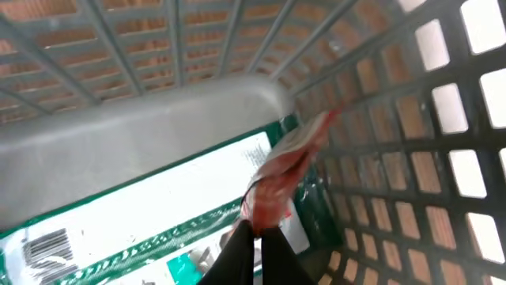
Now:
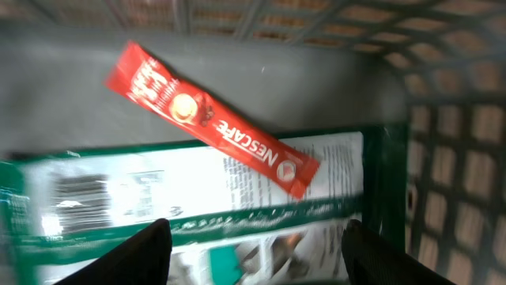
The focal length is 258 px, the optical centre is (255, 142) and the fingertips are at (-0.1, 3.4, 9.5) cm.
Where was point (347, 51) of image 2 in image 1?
[223, 77]
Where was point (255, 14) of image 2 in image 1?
[132, 77]
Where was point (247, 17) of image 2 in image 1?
[128, 80]
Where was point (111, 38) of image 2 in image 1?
[43, 124]
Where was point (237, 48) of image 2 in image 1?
[142, 102]
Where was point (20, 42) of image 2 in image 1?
out of view
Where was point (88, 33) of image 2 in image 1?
[24, 126]
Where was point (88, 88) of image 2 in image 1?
[35, 165]
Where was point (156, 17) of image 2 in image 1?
[69, 99]
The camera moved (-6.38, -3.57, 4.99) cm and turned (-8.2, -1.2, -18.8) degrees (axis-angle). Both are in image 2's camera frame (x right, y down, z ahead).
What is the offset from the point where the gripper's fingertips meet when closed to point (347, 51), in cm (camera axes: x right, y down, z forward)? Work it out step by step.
In image 1: (223, 77)
Lens distortion: small
Without the rotation = (223, 77) rotated by (8.2, 1.2, 18.8) degrees = (257, 30)
Parallax in x = 257 - 347 = -90 px
Pixels from centre = 257 - 255 = 2 px
Depth = (focal length * move right - pixels from centre * move ahead) / parallax = (258 * (-6.38) - 2 * 4.99) / (-90) = (-1646.04 - 9.98) / (-90) = -1656.02 / (-90) = 18.4 cm
Right of the camera = (x - centre x) * depth / focal length = (347 - 255) * 18.4 / 258 = 6.6 cm
Down from the camera = (y - centre y) * depth / focal length = (51 - 142) * 18.4 / 258 = -6.5 cm
From the fingertips = (right, down, depth) - fingertips = (6.6, -6.5, 18.4) - (-0.1, 3.4, 9.5) = (6.7, -9.9, 8.9) cm
Would closing now pinch that exact spot? no
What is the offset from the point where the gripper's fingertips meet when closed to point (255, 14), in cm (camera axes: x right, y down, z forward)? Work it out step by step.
In image 1: (132, 77)
Lens distortion: small
Without the rotation = (132, 77) rotated by (8.2, 1.2, 18.8) degrees = (166, -1)
Parallax in x = 166 - 255 = -89 px
Pixels from centre = 166 - 255 = -89 px
Depth = (focal length * move right - pixels from centre * move ahead) / parallax = (258 * (-6.38) - (-89) * 4.99) / (-89) = (-1646.04 - (-444.11)) / (-89) = -1201.93 / (-89) = 13.5 cm
Right of the camera = (x - centre x) * depth / focal length = (255 - 255) * 13.5 / 258 = 0.0 cm
Down from the camera = (y - centre y) * depth / focal length = (14 - 142) * 13.5 / 258 = -6.7 cm
From the fingertips = (right, down, depth) - fingertips = (0.0, -6.7, 13.5) - (-0.1, 3.4, 9.5) = (0.1, -10.1, 4.0) cm
Would closing now pinch that exact spot? no
